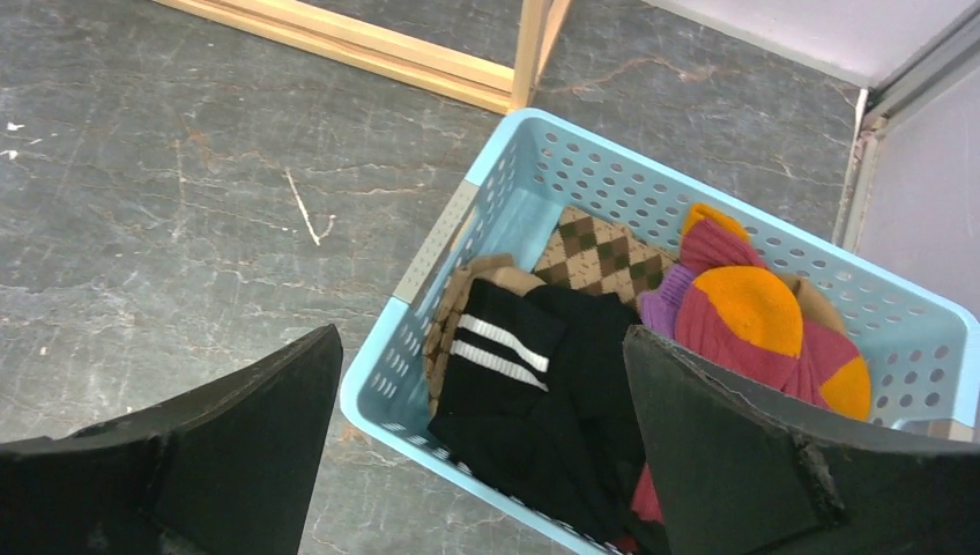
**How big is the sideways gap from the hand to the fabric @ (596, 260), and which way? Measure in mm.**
right by 77 mm

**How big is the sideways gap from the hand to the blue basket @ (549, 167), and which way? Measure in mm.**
right by 43 mm

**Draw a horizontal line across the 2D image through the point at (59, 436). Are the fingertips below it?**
no

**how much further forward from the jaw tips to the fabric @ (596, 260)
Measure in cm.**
14.6 cm

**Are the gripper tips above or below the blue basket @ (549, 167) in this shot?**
below

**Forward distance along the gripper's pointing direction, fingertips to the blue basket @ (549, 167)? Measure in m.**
0.192 m

